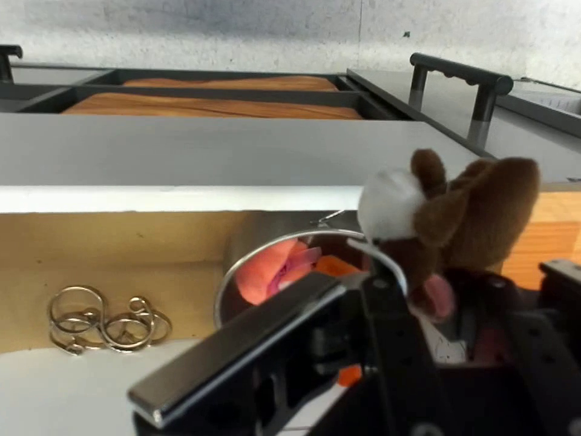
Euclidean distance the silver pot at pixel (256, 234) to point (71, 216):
12.2 cm
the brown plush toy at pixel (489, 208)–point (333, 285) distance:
5.3 cm
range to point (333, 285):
12.4 cm
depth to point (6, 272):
30.3 cm
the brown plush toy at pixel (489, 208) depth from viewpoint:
12.9 cm
